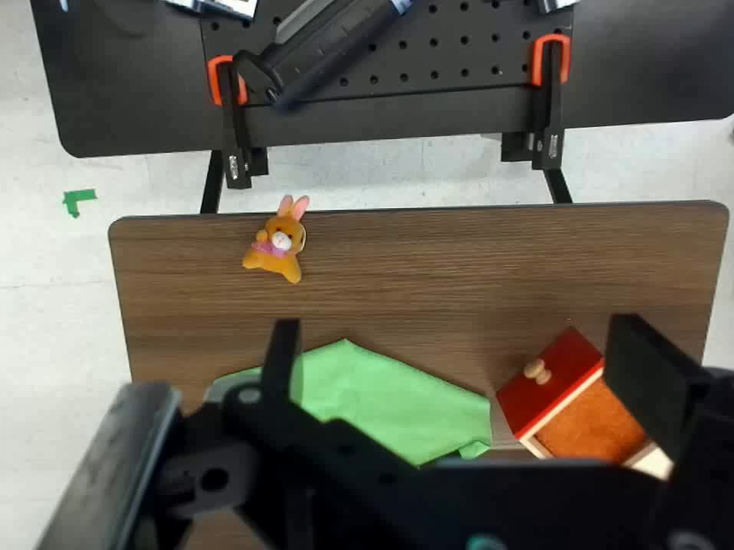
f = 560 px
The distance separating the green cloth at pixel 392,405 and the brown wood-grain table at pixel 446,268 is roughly 16.9 centimetres.
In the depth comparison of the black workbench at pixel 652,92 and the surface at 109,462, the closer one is the surface at 109,462.
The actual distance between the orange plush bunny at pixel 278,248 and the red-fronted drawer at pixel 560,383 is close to 31.9 centimetres.
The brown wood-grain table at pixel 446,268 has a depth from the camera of 59.5 centimetres.
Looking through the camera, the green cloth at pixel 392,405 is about 63.4 centimetres away.
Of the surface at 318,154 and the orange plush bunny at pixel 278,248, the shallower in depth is the orange plush bunny at pixel 278,248.
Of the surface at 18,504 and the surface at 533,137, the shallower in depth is the surface at 533,137.
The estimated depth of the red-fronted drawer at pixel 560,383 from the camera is 58.0 centimetres.
